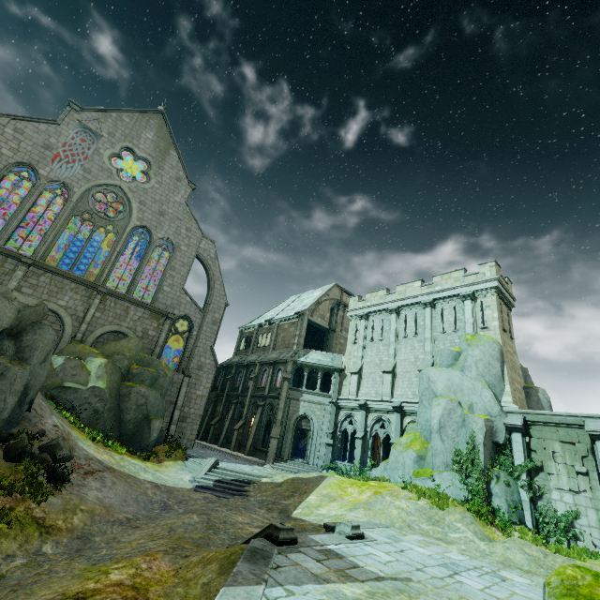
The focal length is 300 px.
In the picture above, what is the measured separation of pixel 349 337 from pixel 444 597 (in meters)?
24.1

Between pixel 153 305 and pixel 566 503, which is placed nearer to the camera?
pixel 566 503

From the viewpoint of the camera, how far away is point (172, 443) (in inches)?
865

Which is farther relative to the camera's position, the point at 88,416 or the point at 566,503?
the point at 88,416

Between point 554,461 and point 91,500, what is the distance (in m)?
21.7

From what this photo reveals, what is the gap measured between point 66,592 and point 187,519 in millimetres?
5922

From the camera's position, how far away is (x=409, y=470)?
18.8 metres

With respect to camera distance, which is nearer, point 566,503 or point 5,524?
point 5,524

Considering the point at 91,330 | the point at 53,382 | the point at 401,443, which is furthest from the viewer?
the point at 91,330

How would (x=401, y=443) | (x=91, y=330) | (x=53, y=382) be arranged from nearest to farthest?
(x=53, y=382) → (x=401, y=443) → (x=91, y=330)

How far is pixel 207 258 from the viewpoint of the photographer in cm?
3162

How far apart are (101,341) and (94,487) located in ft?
46.3

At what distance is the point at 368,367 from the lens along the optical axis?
27016 millimetres

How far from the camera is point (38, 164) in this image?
23.5 metres

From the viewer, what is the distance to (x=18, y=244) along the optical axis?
3997 centimetres

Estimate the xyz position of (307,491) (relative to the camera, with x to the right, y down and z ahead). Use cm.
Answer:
(39, 1053, 1648)

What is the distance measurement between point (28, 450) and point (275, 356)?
22362 millimetres

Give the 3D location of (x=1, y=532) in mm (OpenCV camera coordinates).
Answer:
(-8297, 6473, 8336)

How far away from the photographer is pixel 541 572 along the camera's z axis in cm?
1007

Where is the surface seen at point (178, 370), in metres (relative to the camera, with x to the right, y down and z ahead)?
(-11.08, 6.46, 27.39)

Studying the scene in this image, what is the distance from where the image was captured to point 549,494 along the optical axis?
15.3m

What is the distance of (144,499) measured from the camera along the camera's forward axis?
13.9 m

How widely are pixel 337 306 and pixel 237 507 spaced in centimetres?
2487
